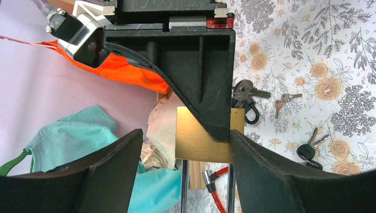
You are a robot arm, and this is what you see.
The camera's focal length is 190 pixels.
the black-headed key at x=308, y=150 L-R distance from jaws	0.22 metres to the right
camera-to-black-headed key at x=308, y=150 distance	0.35 metres
